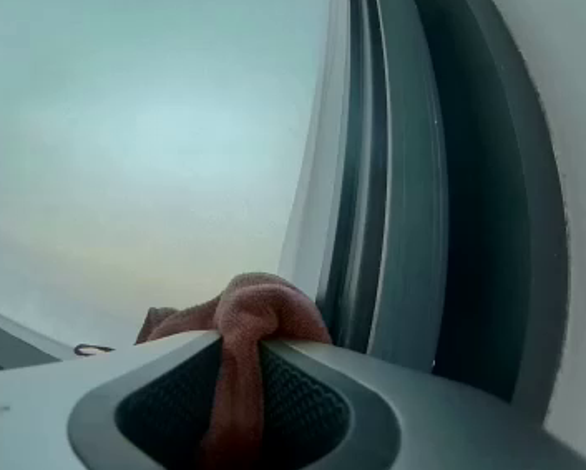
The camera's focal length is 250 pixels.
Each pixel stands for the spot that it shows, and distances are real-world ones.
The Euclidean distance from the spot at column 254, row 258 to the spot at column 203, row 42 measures 19.0cm.
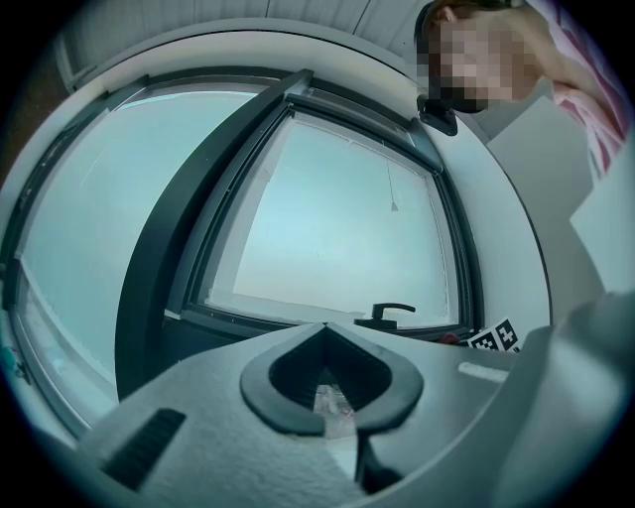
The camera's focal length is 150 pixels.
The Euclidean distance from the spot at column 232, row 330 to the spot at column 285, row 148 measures 54.7cm.
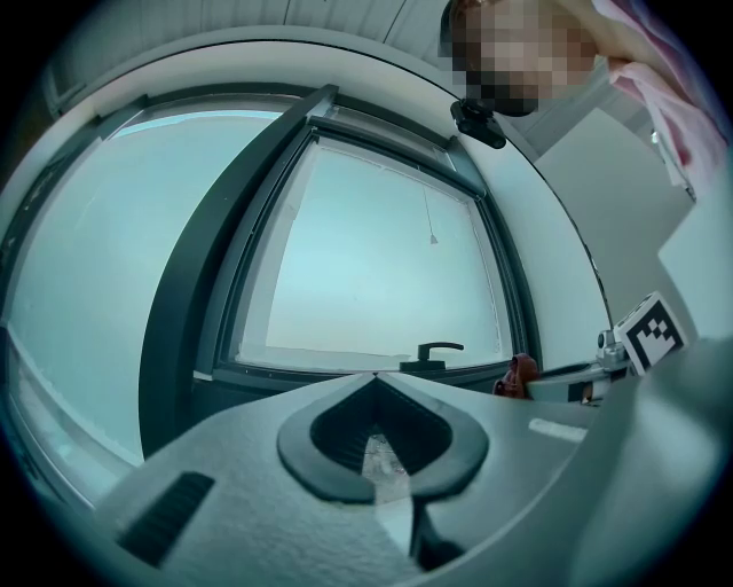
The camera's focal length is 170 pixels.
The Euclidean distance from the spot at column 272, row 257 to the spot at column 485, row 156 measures 117.4cm.
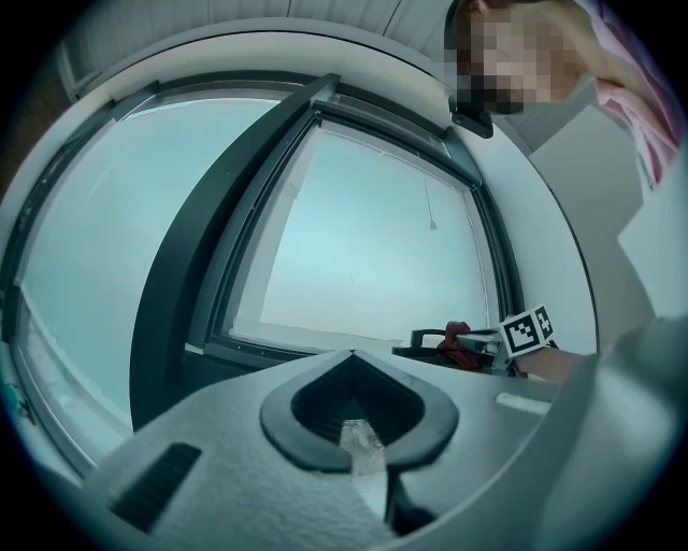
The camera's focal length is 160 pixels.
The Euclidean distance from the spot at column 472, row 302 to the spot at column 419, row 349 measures 32.1cm.
